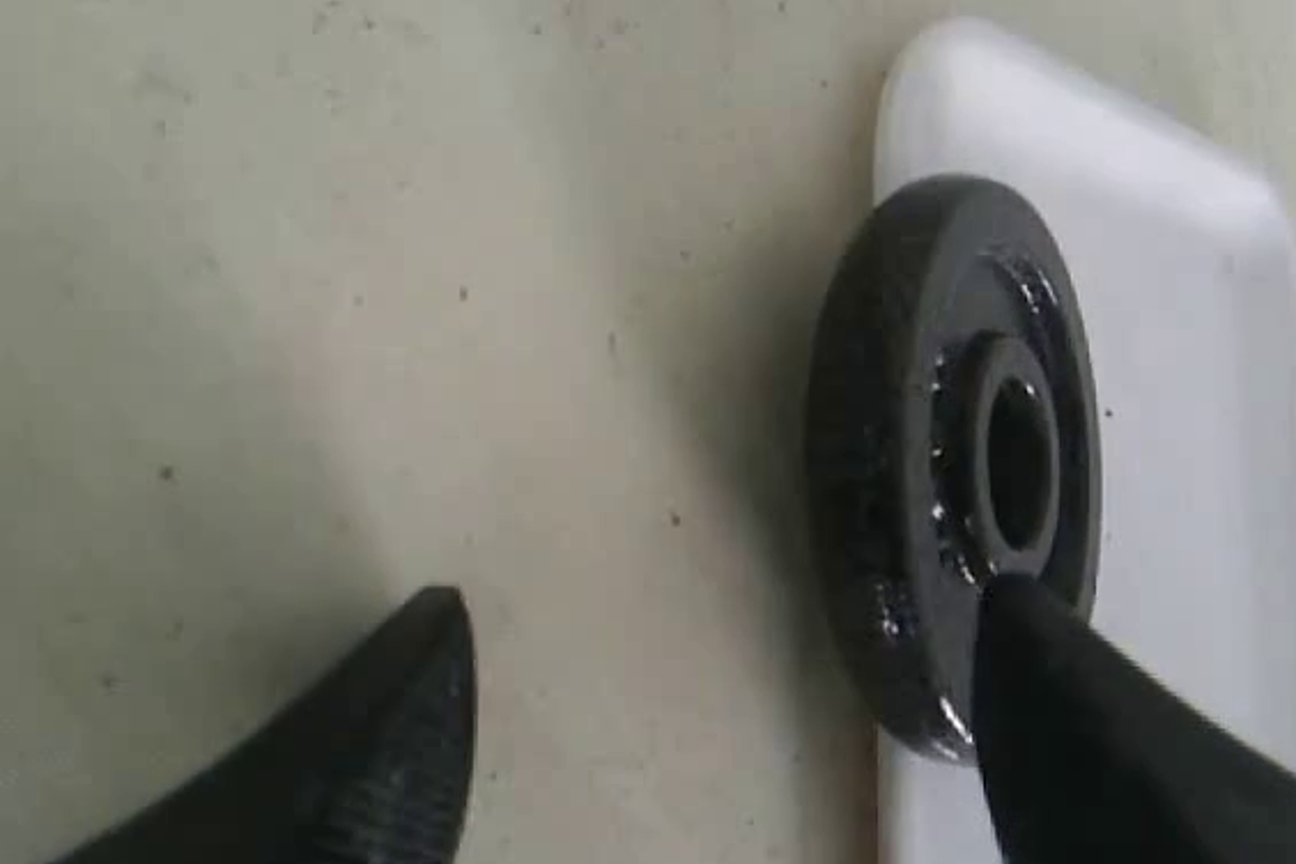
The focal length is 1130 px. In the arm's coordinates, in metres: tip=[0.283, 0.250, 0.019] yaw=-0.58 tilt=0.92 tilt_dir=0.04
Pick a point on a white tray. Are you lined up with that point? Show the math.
White tray: at (1173, 235)
Spot straight below the gripper: (547, 629)
Offset right in the image ≈ 0.195 m
Offset up in the image ≈ 0.086 m
Image right, in the arm's axes = (cos(yaw), sin(yaw)) = (cos(-0.58), sin(-0.58)) = (0.836, -0.548)
Image up, in the arm's axes = (-sin(yaw), cos(yaw)) = (0.548, 0.836)
Move = offset right × image right + offset up × image up = 0.195 × (0.836, -0.548) + 0.086 × (0.548, 0.836) = (0.210, -0.035) m
Target = tip + move = (0.283, 0.250) + (0.210, -0.035) = (0.493, 0.215) m
Distance to move = √(0.210² + (-0.035)²) = 0.213 m
Lined up (within 0.02 m)? 0.213 ≥ 0.02, so no
